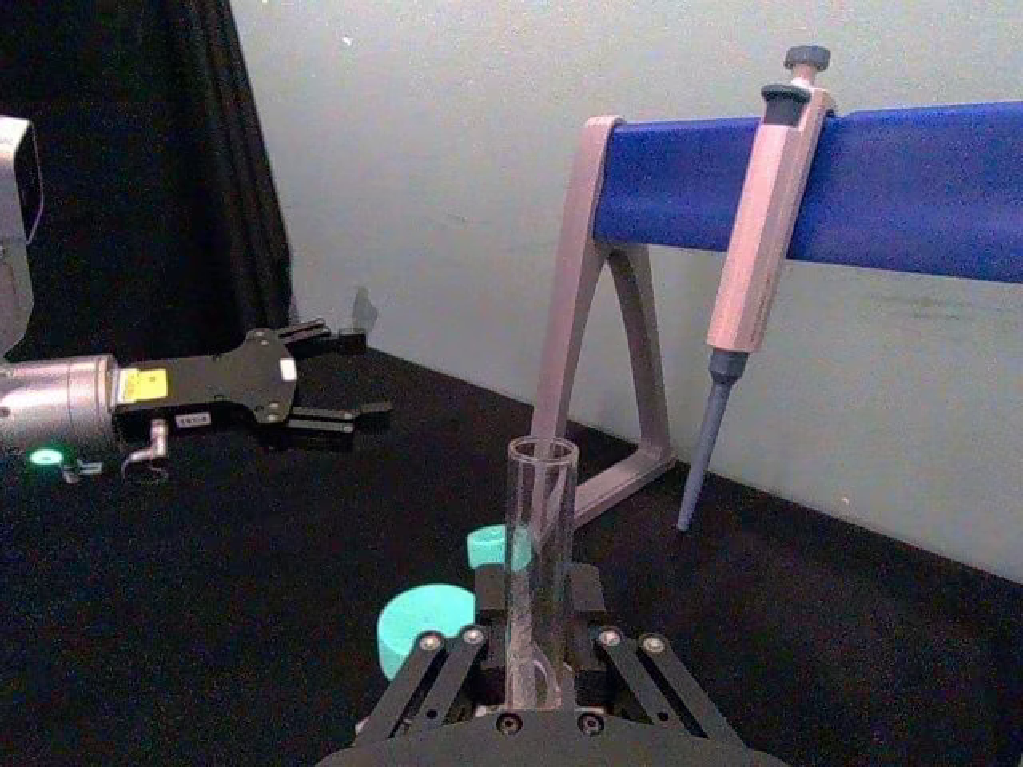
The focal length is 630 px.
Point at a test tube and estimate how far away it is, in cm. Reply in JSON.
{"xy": [531, 659], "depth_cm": 14.5}
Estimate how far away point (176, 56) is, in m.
0.864
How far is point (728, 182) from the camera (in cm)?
32.1
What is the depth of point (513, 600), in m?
0.143
